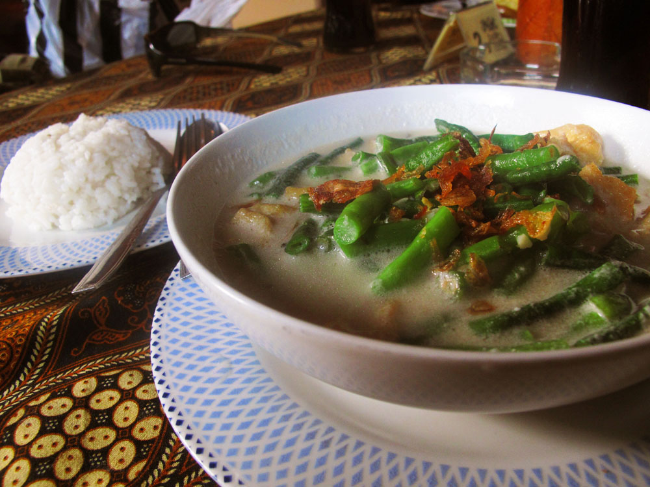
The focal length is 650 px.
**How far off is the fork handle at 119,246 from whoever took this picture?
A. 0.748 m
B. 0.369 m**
B

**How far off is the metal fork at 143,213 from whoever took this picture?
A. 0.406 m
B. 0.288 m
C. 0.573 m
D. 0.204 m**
A

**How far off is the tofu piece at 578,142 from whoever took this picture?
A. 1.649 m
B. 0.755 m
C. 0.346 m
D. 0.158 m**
C

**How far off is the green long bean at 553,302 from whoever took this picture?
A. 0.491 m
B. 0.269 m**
B

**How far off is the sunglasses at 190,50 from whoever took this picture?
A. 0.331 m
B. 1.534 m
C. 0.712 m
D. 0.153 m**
C

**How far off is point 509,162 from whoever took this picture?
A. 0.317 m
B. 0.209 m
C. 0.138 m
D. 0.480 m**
A

